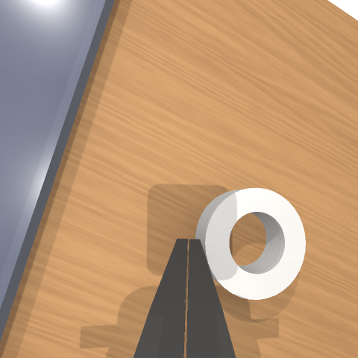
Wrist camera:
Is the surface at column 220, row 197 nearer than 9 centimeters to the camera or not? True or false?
false
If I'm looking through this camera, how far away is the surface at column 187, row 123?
15.3 centimeters
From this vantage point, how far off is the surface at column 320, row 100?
17.3 centimeters
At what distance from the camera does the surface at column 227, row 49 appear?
16.3 centimeters
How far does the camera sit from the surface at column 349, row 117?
17.7 centimeters
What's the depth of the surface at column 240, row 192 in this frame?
13.5 centimeters
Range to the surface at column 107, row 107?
14.5 centimeters
